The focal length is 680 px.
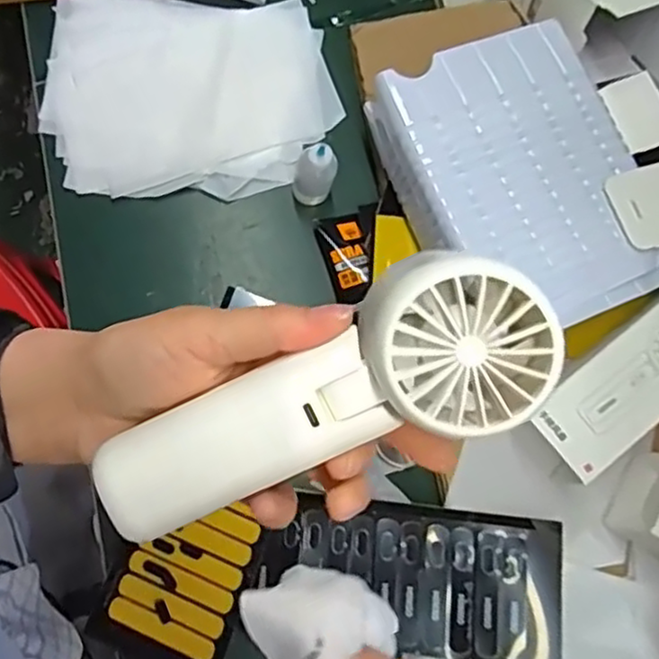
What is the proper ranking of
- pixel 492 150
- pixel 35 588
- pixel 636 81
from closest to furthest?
pixel 35 588 → pixel 492 150 → pixel 636 81

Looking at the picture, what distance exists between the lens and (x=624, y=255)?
0.544 metres

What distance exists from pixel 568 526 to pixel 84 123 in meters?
0.540

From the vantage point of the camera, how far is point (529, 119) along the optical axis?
55.3cm

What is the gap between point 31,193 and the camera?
4.182ft

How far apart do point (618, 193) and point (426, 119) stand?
0.155 m

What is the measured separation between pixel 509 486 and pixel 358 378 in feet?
1.285

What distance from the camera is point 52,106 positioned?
1.977 feet

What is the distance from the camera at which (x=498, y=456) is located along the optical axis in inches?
22.75

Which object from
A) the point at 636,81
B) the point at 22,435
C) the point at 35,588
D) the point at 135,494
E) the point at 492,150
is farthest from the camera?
the point at 636,81

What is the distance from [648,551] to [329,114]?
0.446 metres

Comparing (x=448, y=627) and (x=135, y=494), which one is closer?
(x=135, y=494)

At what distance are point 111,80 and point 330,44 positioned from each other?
214mm

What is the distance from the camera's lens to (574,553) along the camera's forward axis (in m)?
0.579

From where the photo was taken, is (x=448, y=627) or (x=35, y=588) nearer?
(x=35, y=588)

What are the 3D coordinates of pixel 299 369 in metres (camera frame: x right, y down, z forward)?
(-0.011, 0.013, 0.229)

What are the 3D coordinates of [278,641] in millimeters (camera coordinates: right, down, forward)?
(-16, 87, 198)

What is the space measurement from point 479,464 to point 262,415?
1.268 ft

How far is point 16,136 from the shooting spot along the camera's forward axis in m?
1.264

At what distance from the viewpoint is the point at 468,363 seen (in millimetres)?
212

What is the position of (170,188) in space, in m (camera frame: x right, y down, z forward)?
(-0.148, -0.131, 0.607)

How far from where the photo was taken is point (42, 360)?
0.252 m

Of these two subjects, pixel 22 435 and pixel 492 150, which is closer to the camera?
pixel 22 435
